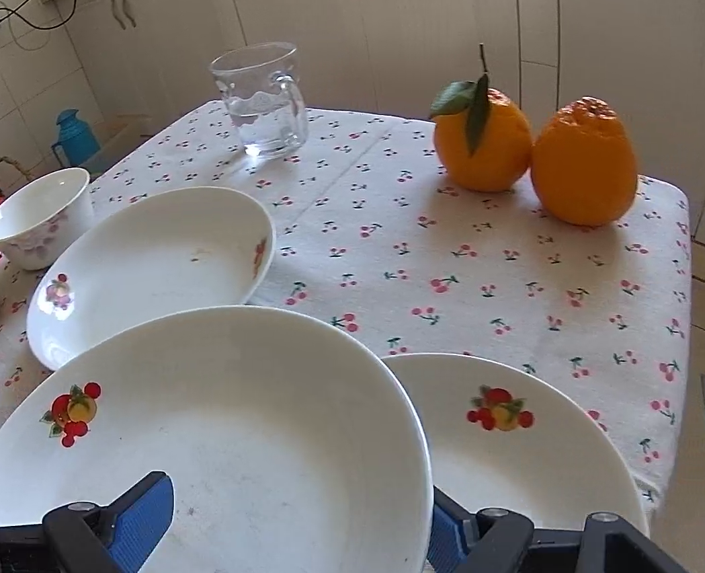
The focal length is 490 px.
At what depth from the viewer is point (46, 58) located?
59.11 inches

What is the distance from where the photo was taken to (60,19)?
4.853 ft

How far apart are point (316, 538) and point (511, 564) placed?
7.8 centimetres

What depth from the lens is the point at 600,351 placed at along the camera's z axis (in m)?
0.262

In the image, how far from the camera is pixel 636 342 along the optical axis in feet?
0.858

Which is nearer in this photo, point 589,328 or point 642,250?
point 589,328

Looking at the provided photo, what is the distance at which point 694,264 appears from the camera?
1012 millimetres

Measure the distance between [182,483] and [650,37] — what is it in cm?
107.4

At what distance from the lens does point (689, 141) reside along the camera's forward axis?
33.97 inches

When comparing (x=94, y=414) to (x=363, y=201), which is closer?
(x=94, y=414)

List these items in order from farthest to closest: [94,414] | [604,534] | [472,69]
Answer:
[472,69]
[94,414]
[604,534]

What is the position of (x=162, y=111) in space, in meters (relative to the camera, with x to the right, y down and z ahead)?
(-0.659, -0.656, 1.651)

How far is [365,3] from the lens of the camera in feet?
3.472

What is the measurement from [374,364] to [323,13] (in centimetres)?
121.3

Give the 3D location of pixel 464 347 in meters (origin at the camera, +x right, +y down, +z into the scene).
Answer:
(0.063, 0.032, 0.274)

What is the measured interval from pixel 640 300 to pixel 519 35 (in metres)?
0.868

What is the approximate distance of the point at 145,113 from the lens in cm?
170.1

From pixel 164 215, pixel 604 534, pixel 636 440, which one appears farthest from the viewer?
pixel 164 215

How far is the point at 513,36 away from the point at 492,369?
97.6 cm

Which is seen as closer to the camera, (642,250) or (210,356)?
(210,356)

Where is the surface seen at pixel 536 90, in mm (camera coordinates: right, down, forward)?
(413, -443, 1006)

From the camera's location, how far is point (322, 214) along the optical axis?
0.383m

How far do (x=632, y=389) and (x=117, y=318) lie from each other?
0.332m
